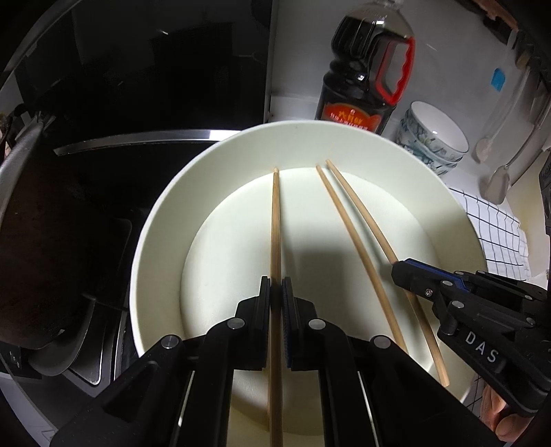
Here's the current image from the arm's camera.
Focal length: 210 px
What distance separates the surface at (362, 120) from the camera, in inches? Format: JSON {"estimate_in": 8.3}
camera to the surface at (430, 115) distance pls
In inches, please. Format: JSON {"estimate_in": 9.3}
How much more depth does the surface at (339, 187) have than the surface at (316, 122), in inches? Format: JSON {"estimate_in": 1.4}
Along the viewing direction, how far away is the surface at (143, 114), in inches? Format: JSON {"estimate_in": 9.6}
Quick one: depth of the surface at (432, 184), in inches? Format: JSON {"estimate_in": 6.9}
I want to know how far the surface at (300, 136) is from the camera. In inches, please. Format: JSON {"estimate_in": 7.5}
